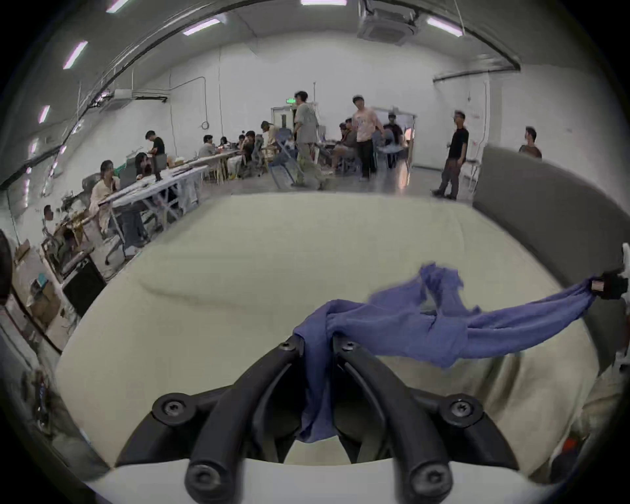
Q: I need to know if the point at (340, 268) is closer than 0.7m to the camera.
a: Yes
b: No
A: a
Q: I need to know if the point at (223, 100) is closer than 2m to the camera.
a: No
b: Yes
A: a
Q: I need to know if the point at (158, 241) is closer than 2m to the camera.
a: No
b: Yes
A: b
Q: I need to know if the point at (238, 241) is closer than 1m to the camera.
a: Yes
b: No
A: a
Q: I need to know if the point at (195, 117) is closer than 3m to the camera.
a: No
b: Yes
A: a
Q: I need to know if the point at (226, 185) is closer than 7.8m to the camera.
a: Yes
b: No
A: a
